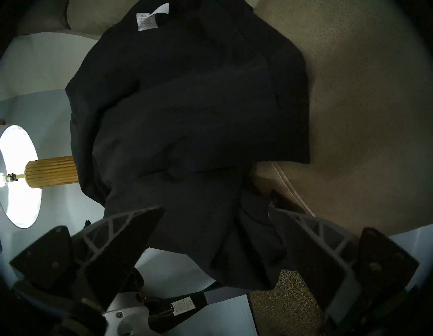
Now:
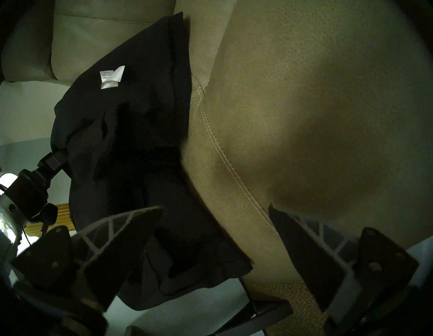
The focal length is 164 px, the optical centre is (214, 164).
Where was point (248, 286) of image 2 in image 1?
hidden
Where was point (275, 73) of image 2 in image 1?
[320, 36]
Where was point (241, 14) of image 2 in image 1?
out of view
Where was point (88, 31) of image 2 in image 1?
out of view
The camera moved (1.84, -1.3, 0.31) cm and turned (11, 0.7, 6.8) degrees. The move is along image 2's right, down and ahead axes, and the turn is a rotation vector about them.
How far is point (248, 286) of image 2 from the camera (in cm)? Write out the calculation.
Same point in image 1: hidden, so can't triangulate
Estimated depth ≈ 98.9 cm
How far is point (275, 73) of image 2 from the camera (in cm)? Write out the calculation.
Same point in image 1: (320, 36)
Lens distortion: too large to triangulate
Estimated depth ≈ 9.8 cm
